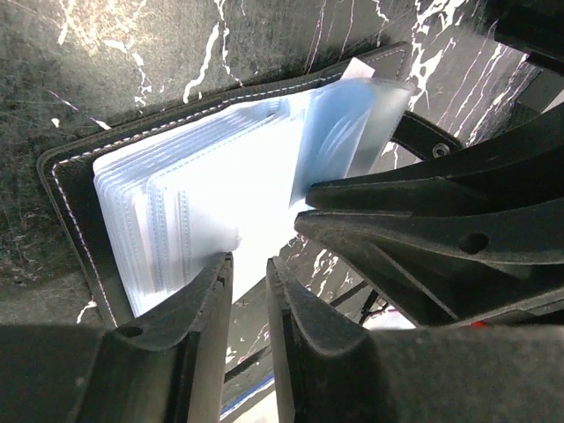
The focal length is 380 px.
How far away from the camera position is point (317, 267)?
0.295m

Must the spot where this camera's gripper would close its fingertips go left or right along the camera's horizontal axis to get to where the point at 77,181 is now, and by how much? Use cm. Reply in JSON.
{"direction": "left", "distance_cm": 4.3}

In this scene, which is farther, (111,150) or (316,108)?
(316,108)

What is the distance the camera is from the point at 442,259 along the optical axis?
15.8 cm

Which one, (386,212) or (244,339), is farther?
(244,339)

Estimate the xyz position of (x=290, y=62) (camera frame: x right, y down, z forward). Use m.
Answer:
(0.003, -0.054, 0.138)

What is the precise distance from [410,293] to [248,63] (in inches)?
4.84

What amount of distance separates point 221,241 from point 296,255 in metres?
0.117

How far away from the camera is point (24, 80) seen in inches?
3.24

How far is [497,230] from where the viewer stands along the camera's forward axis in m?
0.126

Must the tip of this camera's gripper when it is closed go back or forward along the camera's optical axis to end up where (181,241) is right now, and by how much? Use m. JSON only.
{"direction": "back", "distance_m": 0.025}

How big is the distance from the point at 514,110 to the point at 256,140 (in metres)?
0.363

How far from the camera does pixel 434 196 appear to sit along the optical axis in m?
0.156

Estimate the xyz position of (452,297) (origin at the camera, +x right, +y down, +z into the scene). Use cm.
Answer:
(6.9, 3.5, 16.0)

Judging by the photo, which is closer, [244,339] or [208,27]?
[208,27]

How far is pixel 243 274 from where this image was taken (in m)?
0.176

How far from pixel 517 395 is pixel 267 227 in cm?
14.0

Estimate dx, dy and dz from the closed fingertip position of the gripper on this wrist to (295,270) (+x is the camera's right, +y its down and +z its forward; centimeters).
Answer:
(2.3, 2.2, 12.0)

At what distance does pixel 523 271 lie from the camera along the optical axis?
0.432 feet

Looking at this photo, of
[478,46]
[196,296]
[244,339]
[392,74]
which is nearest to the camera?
[196,296]

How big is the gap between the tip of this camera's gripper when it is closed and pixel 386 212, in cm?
6.2

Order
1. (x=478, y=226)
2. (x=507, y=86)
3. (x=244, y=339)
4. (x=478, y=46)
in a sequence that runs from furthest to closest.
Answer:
(x=507, y=86), (x=244, y=339), (x=478, y=46), (x=478, y=226)

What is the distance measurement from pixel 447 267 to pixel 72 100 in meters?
0.147

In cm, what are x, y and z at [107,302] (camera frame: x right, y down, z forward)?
(-6.8, 3.6, 14.3)

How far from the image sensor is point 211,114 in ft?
0.403

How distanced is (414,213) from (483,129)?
0.251 meters

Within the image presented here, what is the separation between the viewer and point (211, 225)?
13.0 cm
